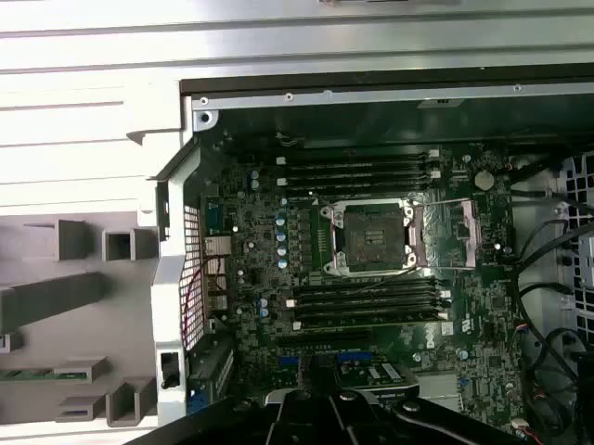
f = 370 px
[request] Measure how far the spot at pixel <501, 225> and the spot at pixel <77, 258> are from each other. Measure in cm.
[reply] 42.5 cm
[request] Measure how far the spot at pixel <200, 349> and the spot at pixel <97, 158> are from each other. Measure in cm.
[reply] 22.8 cm
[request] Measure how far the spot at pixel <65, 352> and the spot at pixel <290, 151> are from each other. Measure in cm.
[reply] 30.4 cm
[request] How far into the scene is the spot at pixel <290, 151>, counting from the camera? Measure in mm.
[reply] 363 mm
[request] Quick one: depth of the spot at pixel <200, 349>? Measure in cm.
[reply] 29.8 cm
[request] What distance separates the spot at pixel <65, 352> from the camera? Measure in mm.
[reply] 368 mm
